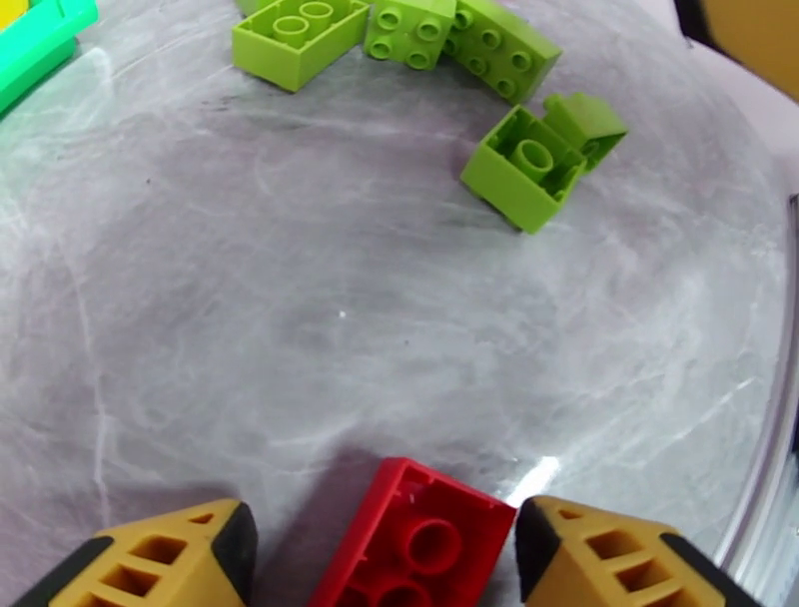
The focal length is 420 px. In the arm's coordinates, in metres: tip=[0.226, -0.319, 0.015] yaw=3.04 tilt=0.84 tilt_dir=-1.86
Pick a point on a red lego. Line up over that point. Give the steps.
Red lego: at (419, 544)
Where the gripper would land: (398, 519)
Gap right in the picture ≈ 0.004 m
Gap up in the picture ≈ -0.006 m
Picture right, in the arm's axes = (cos(yaw), sin(yaw)) = (cos(3.04), sin(3.04)) = (-0.995, 0.101)
Picture up, in the arm's axes = (-sin(yaw), cos(yaw)) = (-0.101, -0.995)
Move = gap right × picture right + gap up × picture up = 0.004 × (-0.995, 0.101) + (-0.006) × (-0.101, -0.995) = (-0.003, 0.006) m
Target = tip + move = (0.226, -0.319) + (-0.003, 0.006) = (0.223, -0.313) m
Distance to move = √((-0.003)² + 0.006²) = 0.007 m
Lined up before moving (within 0.02 m)? 0.007 < 0.02, so yes
